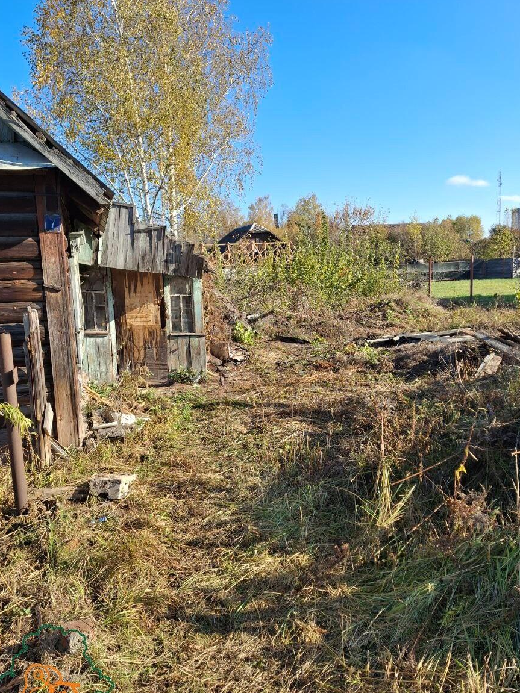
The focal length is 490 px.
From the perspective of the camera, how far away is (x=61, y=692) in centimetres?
258

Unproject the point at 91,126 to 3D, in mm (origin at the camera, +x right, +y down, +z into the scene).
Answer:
(-6296, -8191, 18336)

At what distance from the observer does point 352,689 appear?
2652 mm

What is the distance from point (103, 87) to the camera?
58.4 ft

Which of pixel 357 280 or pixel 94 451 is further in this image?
pixel 357 280

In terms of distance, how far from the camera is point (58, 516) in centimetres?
421

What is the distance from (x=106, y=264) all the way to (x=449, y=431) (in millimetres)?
6511

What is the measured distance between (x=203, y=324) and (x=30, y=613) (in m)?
7.19

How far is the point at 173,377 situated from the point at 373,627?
7.24 meters

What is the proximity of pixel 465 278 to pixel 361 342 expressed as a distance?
2295 centimetres

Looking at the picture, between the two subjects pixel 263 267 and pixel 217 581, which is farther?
pixel 263 267

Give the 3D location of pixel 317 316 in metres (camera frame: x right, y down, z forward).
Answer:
(1.81, -0.95, 15.53)

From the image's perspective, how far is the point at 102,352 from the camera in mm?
9002

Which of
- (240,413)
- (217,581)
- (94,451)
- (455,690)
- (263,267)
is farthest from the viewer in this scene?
(263,267)

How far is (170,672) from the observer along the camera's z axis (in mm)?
2836

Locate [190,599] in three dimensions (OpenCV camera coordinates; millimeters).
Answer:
(-503, 1823, 3455)

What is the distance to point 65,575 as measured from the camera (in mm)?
3571

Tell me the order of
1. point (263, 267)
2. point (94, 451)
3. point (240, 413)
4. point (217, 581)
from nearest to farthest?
point (217, 581) → point (94, 451) → point (240, 413) → point (263, 267)

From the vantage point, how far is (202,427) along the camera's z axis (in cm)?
706

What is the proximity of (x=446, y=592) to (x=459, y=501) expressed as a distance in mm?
672

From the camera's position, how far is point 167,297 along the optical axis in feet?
31.8

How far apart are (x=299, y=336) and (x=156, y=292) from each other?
5.70m

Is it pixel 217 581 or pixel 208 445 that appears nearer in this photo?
pixel 217 581
